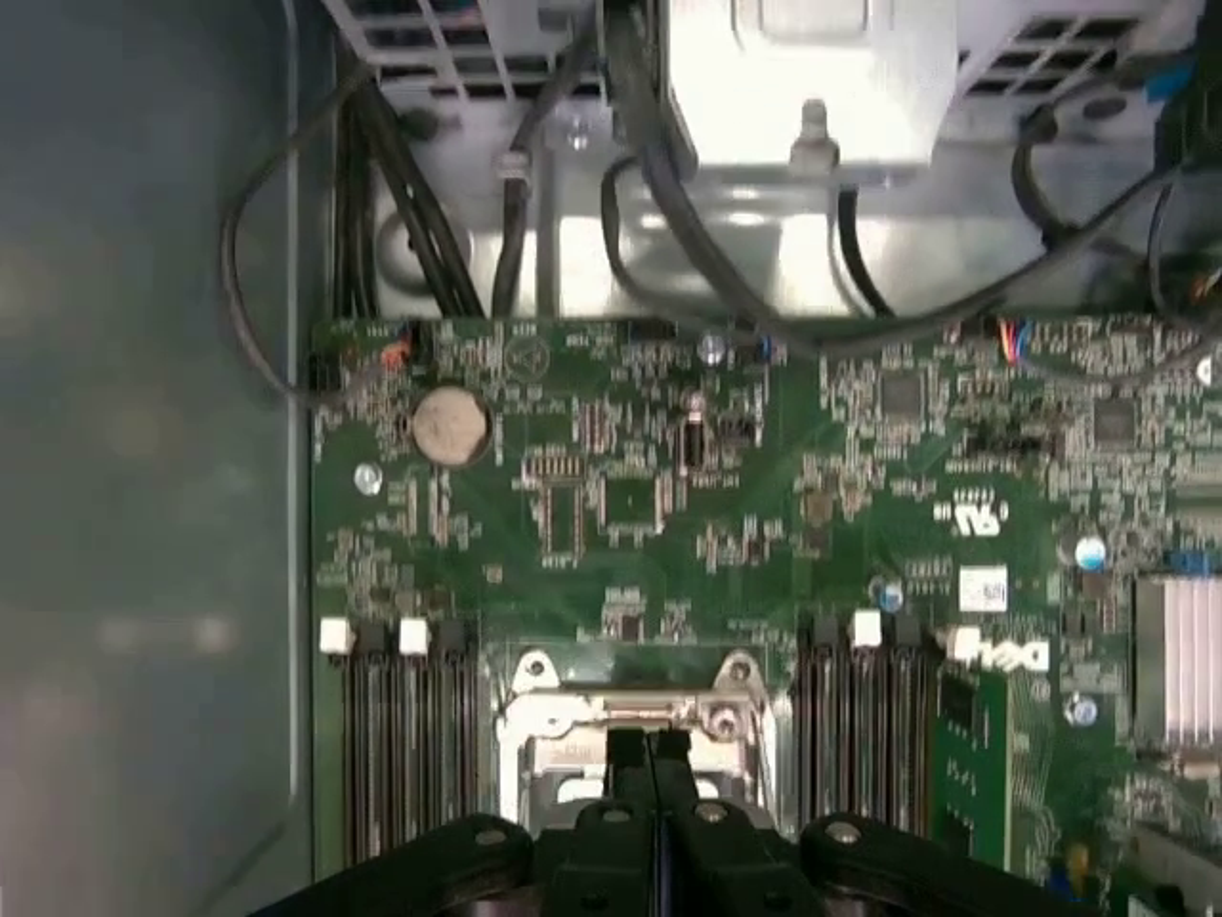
Along the camera's viewing axis, the coin battery is twenty centimetres out.
The physical width of the coin battery comes out to two centimetres.
